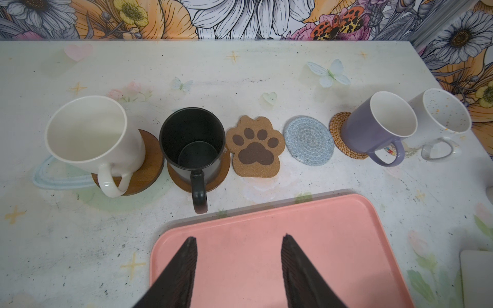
If every pixel's y were replaced by height minus y, which side would the brown disc located at 151,165 land on, left or right?
(A) right
(B) left
=> B
Supposing the image were spun a quarter turn four times, would the lavender mug located at 378,128 lie to the right or left of the black mug located at 192,143?
(A) left
(B) right
=> B
